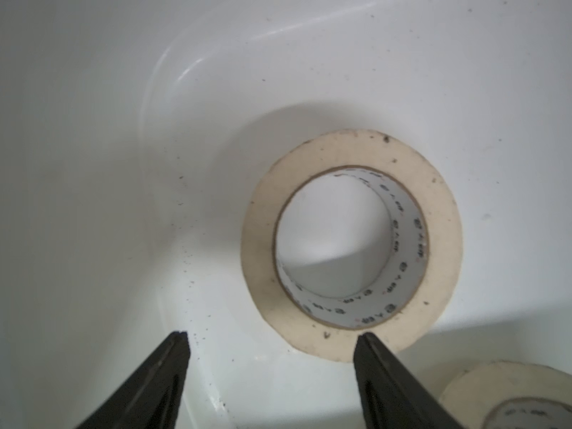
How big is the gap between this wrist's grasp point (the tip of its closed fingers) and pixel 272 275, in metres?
0.032

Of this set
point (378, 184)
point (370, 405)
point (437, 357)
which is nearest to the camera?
point (370, 405)

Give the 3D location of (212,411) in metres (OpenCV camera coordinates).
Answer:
(-0.049, 0.122, 0.160)

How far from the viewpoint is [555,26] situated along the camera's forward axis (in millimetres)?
145

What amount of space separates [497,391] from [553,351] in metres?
0.064

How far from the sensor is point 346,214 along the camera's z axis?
0.154m

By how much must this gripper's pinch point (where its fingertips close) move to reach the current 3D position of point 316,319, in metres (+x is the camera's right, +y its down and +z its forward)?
(0.019, 0.002, 0.028)

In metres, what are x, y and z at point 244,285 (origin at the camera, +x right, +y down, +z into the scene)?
(-0.027, 0.043, 0.157)

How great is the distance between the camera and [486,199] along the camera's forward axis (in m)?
0.152

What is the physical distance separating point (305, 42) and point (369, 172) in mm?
85

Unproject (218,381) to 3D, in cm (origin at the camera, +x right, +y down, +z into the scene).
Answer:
(-4.5, 10.4, 16.1)

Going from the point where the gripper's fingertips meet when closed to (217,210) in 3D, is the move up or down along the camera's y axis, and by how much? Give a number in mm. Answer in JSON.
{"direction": "up", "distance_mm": 51}

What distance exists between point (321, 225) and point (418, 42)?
0.118m

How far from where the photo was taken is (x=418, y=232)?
0.418ft

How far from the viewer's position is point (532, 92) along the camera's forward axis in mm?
147

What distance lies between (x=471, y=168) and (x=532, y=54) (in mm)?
71

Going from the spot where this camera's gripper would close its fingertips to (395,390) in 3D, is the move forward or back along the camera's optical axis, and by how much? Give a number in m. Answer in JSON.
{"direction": "back", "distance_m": 0.023}

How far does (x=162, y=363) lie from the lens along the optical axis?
0.263 ft

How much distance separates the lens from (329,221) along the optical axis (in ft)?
0.505

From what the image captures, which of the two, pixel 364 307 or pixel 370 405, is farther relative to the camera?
pixel 364 307

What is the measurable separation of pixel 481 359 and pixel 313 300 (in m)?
0.116

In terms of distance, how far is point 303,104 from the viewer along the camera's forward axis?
0.482 feet

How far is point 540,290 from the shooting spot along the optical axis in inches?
6.14

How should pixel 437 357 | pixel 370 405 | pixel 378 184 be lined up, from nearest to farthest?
pixel 370 405, pixel 378 184, pixel 437 357

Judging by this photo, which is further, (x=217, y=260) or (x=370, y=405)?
(x=217, y=260)

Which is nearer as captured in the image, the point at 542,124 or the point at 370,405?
the point at 370,405

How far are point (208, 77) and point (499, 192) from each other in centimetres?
19.0
